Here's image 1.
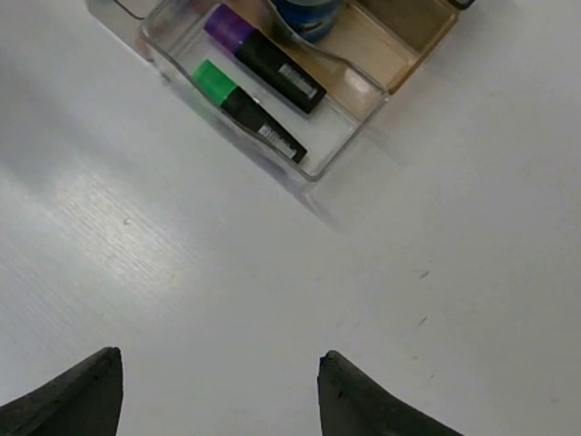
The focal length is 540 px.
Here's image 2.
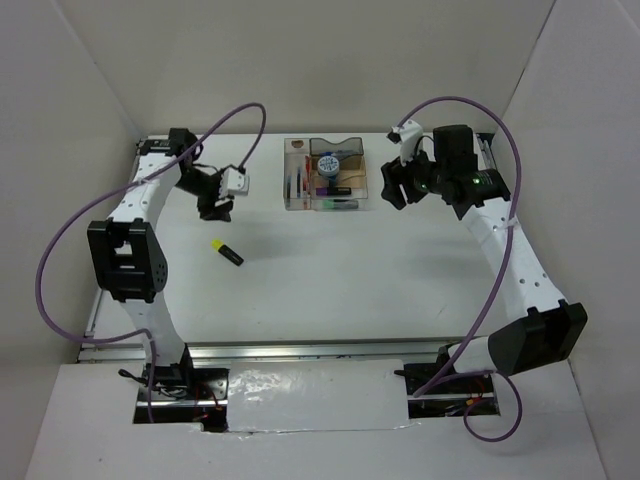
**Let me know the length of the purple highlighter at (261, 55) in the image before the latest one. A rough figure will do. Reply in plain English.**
It's about 106 mm long.

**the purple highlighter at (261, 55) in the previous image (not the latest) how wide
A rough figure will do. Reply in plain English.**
The purple highlighter at (261, 55) in the previous image (not the latest): about 25 mm.

